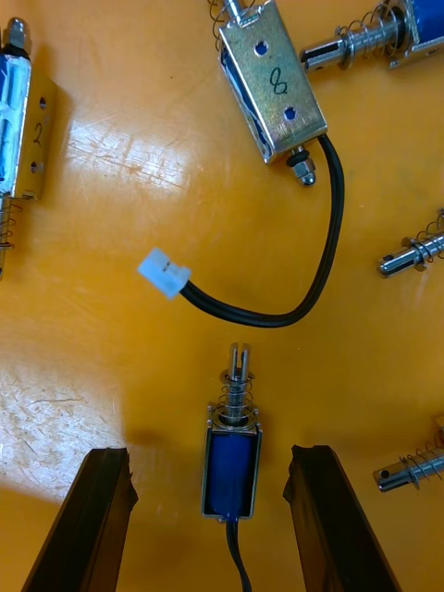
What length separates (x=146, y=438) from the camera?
11.3cm

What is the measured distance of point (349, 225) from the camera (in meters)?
0.100

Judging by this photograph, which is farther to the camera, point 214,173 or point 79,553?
point 214,173

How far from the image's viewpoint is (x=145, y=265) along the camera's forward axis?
64mm

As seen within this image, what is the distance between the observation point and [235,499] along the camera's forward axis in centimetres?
10.6

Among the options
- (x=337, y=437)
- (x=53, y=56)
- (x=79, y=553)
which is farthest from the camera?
(x=337, y=437)

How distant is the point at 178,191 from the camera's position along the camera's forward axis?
98mm

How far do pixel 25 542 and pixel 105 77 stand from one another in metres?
0.147

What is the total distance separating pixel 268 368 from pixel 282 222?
43mm

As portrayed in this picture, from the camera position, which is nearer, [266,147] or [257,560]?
[266,147]

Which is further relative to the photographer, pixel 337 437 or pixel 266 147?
pixel 337 437

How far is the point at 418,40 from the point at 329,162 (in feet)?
0.102

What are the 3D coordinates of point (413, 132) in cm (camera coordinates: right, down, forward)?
(5.3, -4.1, 9.5)

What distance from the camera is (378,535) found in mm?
120

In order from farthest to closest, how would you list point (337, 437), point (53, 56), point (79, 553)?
point (337, 437) → point (53, 56) → point (79, 553)

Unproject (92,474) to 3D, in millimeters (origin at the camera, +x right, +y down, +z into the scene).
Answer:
(-30, 47, 90)

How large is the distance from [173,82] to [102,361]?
0.261 ft

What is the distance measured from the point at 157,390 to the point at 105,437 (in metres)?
0.023

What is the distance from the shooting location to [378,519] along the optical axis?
0.119m

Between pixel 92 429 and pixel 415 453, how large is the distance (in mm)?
102

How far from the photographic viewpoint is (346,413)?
0.364 feet

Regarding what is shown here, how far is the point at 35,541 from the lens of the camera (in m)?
0.120

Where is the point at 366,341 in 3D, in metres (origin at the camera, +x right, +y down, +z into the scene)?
(0.045, 0.016, 0.106)
